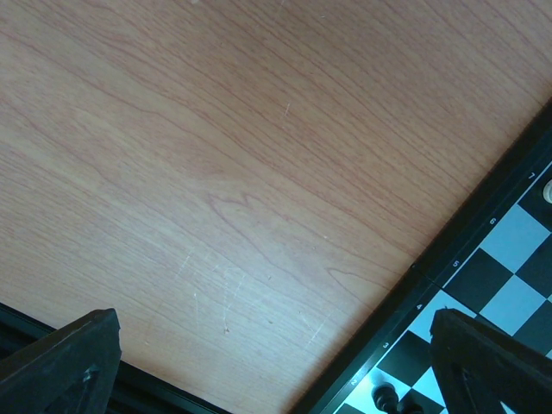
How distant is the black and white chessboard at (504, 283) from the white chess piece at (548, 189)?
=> ~60mm
